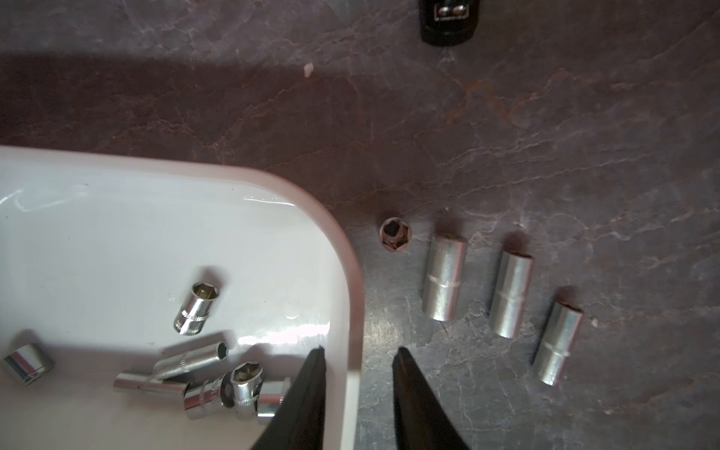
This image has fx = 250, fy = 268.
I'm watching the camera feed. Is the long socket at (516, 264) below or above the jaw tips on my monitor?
above
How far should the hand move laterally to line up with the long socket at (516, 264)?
right by 3.6 inches
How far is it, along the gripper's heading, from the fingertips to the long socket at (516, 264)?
2.3 inches
